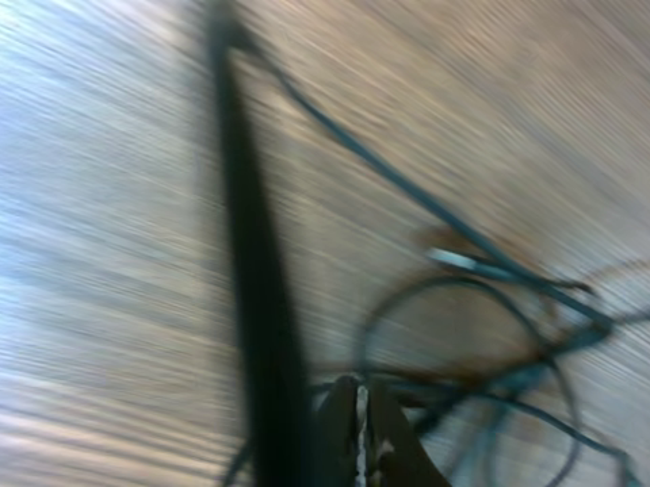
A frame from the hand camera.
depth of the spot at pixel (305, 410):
194 millimeters
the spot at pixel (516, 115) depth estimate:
176 millimeters
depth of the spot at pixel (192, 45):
144 millimeters
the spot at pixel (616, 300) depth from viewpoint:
218 millimeters
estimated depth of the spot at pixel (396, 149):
169 millimeters
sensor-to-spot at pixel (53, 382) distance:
166 millimeters
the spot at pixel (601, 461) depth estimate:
254 millimeters
